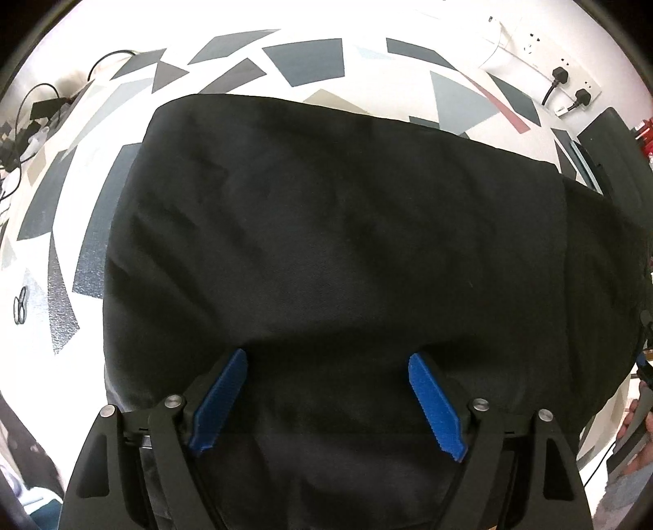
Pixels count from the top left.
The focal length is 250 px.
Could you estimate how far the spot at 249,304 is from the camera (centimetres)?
Looks like 11.8 cm.

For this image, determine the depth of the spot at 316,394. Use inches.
It's 4.4 in away.

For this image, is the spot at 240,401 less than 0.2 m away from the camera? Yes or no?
Yes.

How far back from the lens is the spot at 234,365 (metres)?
The camera is 0.098 m from the spot at 234,365.

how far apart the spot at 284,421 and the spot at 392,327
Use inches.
I get 2.8 in.

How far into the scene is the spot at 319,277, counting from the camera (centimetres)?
It's roughly 12.0 cm from the lens.

